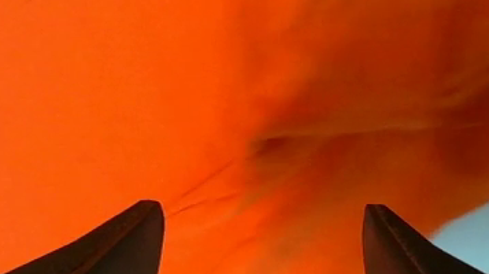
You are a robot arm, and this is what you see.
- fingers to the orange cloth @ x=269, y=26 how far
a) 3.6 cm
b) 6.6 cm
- b)
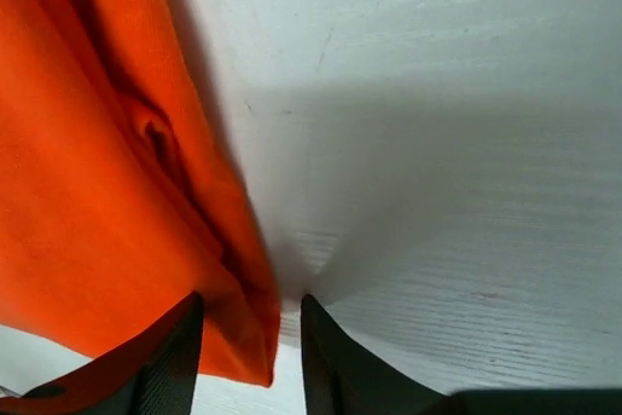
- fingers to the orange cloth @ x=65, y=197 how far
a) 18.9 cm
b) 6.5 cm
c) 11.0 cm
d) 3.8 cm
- b)
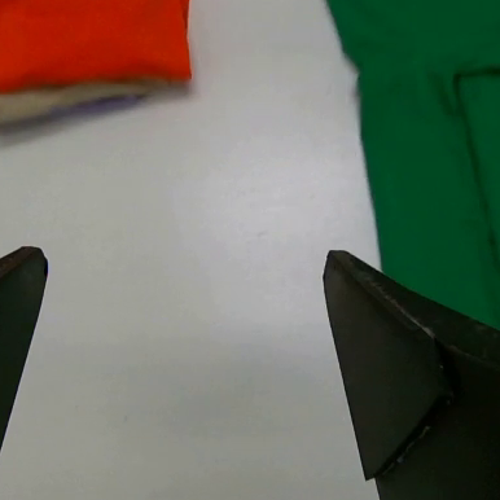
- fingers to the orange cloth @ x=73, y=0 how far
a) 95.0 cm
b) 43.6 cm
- b)
